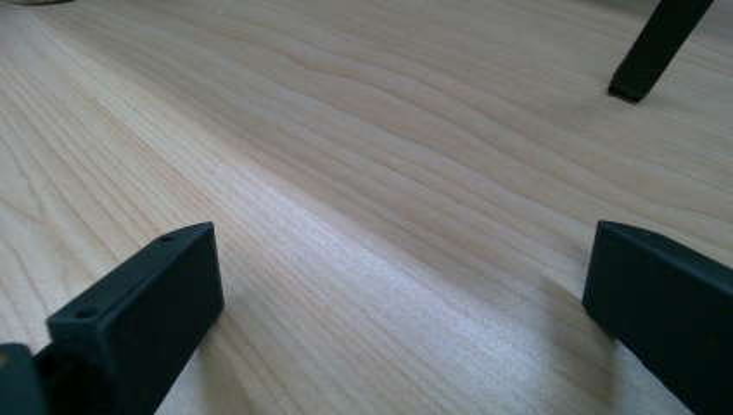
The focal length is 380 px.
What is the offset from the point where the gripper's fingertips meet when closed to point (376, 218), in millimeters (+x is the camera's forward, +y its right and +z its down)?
(41, -5, -2)

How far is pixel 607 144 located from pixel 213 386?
0.200 meters

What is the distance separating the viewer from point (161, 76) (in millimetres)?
221

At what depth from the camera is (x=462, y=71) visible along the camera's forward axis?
0.747 feet

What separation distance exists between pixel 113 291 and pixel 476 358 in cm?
10.0

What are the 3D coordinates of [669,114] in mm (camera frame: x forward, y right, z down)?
(201, 164, -50)

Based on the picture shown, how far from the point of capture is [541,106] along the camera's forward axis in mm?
205

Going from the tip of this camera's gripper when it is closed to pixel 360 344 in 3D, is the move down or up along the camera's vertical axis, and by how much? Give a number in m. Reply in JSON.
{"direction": "down", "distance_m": 0.037}

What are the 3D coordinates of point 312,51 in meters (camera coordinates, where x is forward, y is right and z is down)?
(0.242, -0.035, -0.101)

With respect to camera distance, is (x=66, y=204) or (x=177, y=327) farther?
(x=66, y=204)

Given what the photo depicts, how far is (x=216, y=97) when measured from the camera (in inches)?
8.21

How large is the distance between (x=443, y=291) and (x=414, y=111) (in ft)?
0.349

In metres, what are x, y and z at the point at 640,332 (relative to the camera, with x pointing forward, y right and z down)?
(0.080, 0.059, 0.027)

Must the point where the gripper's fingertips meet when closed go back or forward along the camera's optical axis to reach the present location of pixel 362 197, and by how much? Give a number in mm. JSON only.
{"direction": "forward", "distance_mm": 48}

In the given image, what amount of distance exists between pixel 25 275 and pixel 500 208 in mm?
185

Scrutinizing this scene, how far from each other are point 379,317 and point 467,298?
1.24 inches

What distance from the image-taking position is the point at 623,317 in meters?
0.084

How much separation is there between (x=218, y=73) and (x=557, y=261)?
0.681 ft

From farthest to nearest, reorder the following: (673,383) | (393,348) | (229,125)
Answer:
(229,125) > (393,348) > (673,383)

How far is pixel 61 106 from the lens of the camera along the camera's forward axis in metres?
0.202

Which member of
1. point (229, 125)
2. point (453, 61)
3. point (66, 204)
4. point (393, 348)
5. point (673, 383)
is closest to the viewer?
point (673, 383)

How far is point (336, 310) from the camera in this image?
12.7 cm

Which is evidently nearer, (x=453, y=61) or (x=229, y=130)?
(x=229, y=130)

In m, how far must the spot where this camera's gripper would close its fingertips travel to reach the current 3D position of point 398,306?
0.032

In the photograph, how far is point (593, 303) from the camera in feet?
0.337

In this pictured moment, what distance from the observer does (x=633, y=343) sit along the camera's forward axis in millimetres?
82
